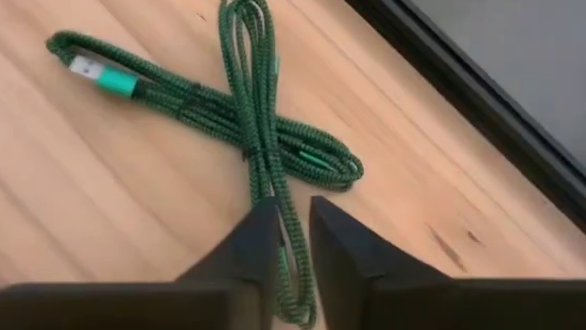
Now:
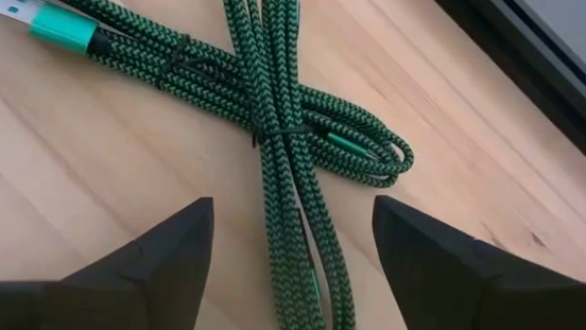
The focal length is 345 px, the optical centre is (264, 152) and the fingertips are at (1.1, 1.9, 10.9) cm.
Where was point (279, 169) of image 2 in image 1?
[260, 176]
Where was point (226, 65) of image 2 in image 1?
[225, 103]
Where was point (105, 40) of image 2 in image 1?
[143, 89]
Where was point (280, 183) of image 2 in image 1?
[261, 186]
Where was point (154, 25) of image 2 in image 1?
[176, 77]
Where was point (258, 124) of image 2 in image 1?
[246, 145]
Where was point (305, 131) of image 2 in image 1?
[280, 150]
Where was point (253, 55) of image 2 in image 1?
[243, 97]
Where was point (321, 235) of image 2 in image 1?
[288, 223]
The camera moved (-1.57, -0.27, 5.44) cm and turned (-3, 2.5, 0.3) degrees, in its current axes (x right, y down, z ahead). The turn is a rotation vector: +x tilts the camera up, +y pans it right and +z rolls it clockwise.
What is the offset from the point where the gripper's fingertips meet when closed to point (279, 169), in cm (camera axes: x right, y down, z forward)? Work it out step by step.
Same point in image 1: (260, 176)
Lens distortion: small
With the camera's turn undone = (260, 176) rotated by (3, -2.5, -0.3) degrees = (245, 158)
Parallax in x = 245 − 279 = -34 px
Pixels from centre = 245 − 264 = -19 px
Depth = (focal length × move right − pixels from centre × move ahead) ÷ parallax = (345 × (-1.57) − (-19) × 5.44) ÷ (-34) = (-541.65 − (-103.36)) ÷ (-34) = -438.29 ÷ (-34) = 12.9 cm
Right of the camera = (x − centre x) × depth ÷ focal length = (279 − 264) × 12.9 ÷ 345 = 0.6 cm
Down from the camera = (y − centre y) × depth ÷ focal length = (169 − 152) × 12.9 ÷ 345 = 0.6 cm
From the fingertips = (right, down, depth) − fingertips = (0.6, 0.6, 12.9) − (1.1, 1.9, 10.9) = (-0.5, -1.3, 2.0) cm
Would closing now pinch that exact spot? no
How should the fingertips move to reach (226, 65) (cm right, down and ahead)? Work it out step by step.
Same point in image 1: (225, 103)
Lens distortion: small, but the point shifts too little to triangulate reliably
Depth ≈ 13.4 cm
Right of the camera = (x − centre x) × depth ÷ focal length = (226 − 264) × 13.4 ÷ 345 = -1.5 cm
Down from the camera = (y − centre y) × depth ÷ focal length = (65 − 152) × 13.4 ÷ 345 = -3.4 cm
From the fingertips = (right, down, depth) − fingertips = (-1.5, -3.4, 13.4) − (1.1, 1.9, 10.9) = (-2.6, -5.3, 2.5) cm
Would closing now pinch that exact spot? no
